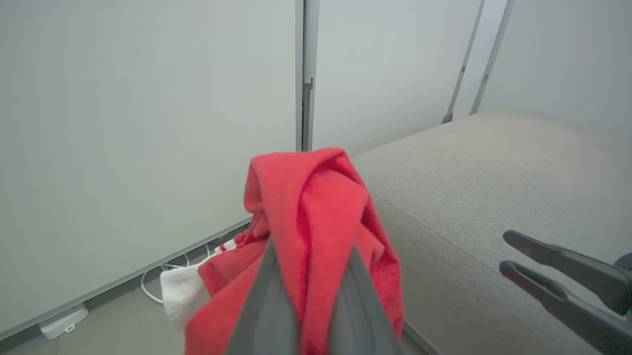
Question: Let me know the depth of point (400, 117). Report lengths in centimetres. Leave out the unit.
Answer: 115.2

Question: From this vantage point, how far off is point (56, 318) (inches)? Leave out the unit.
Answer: 21.2

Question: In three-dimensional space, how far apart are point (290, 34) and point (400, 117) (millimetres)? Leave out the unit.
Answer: 714

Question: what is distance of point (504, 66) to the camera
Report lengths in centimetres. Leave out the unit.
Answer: 116.2

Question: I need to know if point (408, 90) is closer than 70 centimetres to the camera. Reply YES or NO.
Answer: NO

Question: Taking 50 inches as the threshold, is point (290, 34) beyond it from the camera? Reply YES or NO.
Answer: NO

